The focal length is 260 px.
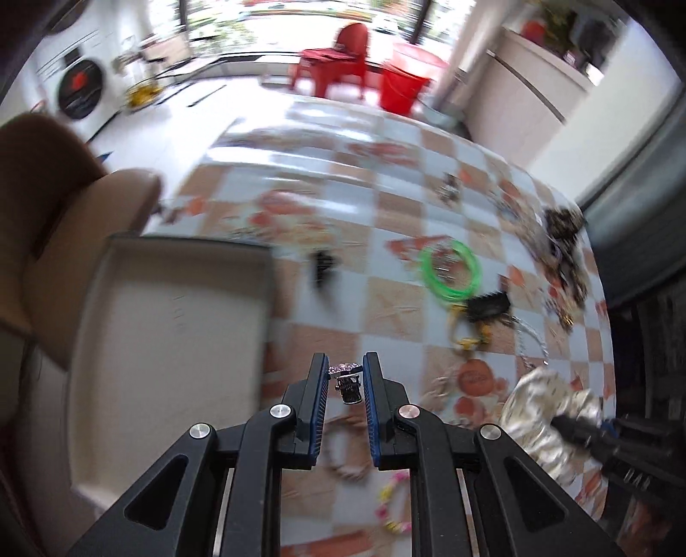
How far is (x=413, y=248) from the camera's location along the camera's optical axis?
0.301 m

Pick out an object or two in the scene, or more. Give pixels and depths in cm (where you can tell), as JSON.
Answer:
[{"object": "open beige box", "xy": [171, 342], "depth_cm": 21.0}, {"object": "small sparkly clip", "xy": [347, 379], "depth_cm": 12.6}, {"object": "small black clip", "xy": [321, 268], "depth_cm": 25.9}, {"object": "brown chair", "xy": [51, 205]}]

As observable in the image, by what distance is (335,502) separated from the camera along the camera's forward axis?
18.5cm

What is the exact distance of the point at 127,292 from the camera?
0.217 meters

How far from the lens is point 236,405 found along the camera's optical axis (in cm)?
20.4

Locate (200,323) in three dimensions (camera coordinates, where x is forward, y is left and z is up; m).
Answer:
(0.223, 0.138, -0.029)

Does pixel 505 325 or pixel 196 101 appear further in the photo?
pixel 196 101

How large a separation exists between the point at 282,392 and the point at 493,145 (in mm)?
1490

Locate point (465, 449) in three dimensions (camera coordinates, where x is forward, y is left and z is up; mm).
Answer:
(64, -36, -47)

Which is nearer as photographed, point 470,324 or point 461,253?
point 470,324

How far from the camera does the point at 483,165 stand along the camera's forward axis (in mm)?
394

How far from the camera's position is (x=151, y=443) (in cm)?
16.8

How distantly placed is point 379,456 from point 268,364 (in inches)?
7.09

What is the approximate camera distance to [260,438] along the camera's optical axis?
0.214 feet

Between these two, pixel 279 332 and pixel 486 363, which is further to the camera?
pixel 486 363

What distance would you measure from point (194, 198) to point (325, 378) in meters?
0.299

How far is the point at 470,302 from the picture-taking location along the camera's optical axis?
0.276m

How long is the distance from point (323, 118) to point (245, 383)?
40.6 centimetres
